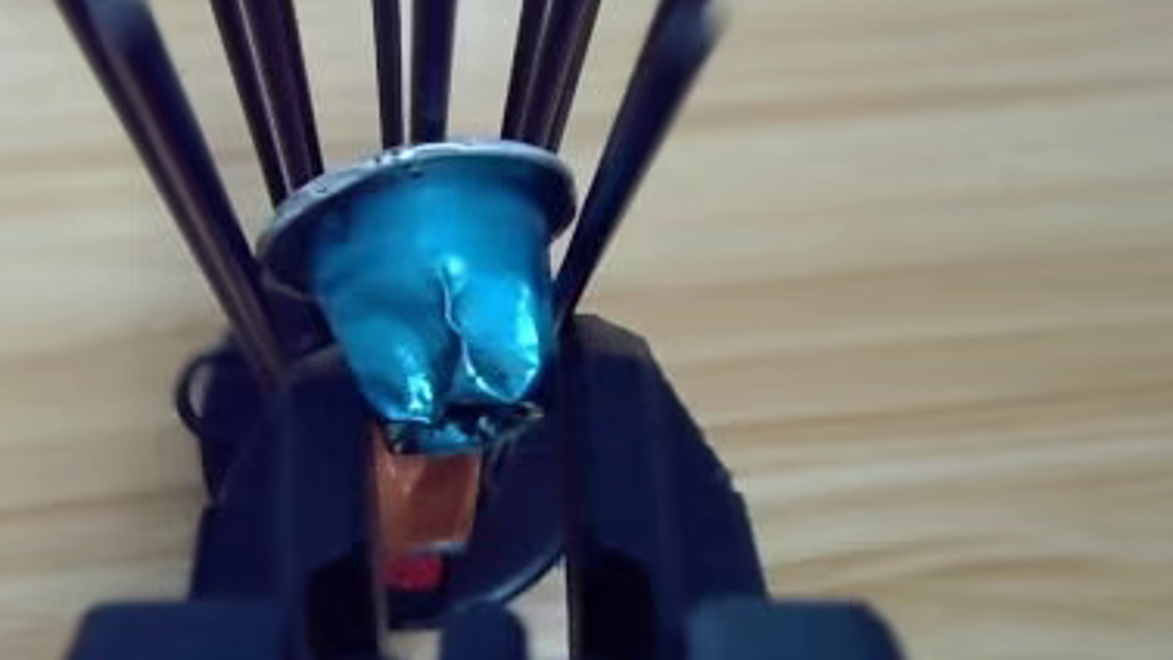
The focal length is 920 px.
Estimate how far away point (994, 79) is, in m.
0.300
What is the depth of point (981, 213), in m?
0.287
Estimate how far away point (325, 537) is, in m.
0.084
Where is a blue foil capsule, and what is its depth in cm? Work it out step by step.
Location: (412, 247)
Edge pixels: (416, 147), (416, 449)
Size in pixels = 449 - 147 = 302 px
Physical size: about 3.4 cm
Depth = focal length * physical size / size in pixels = 920 * 3.4 / 302 = 10.4 cm
